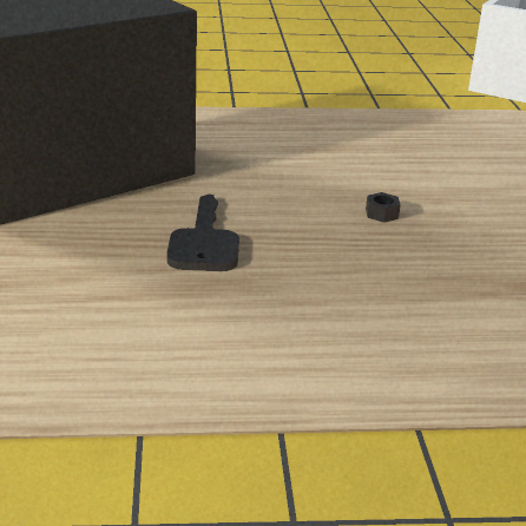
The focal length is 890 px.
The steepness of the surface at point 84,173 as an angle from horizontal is 90 deg.
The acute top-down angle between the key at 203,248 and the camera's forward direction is 1 deg.
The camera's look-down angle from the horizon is 30 deg.
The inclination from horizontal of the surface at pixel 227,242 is 0 deg.
